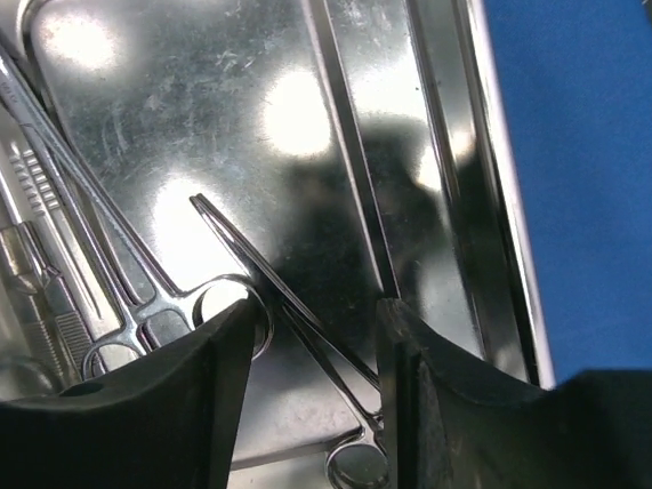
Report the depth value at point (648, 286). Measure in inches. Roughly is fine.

about 6 in

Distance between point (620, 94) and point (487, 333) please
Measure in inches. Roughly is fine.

about 3 in

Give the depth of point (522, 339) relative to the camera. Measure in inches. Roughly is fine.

about 6 in

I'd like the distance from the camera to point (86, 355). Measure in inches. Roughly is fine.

about 6 in

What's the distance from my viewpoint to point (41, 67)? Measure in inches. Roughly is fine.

about 6 in

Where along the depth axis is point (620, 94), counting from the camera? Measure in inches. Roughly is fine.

about 5 in

